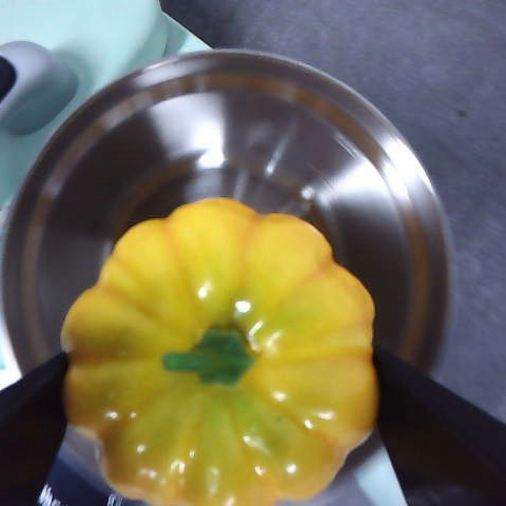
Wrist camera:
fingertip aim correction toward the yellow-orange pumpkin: 0.0 inches left; 0.7 inches up.
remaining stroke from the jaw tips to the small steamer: 3.7 inches.
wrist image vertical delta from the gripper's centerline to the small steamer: 0.9 inches up.
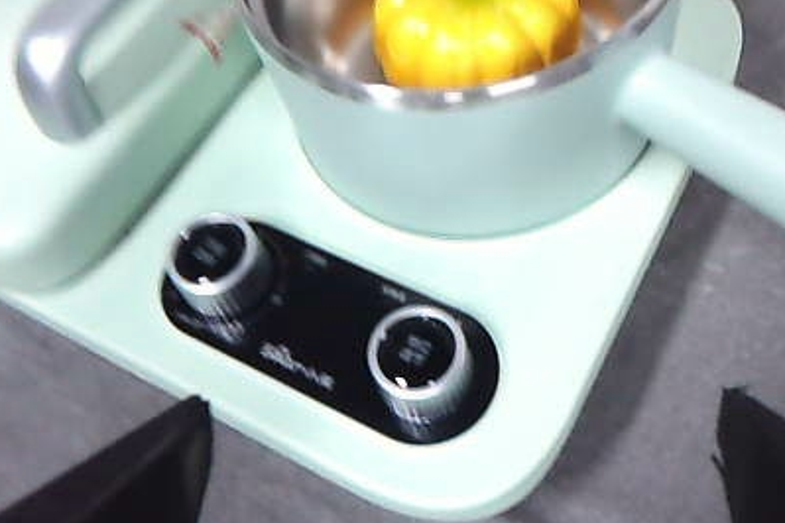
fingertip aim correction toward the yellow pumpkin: 0.2 inches right; 1.0 inches up.
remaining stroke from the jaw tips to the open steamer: 6.1 inches.
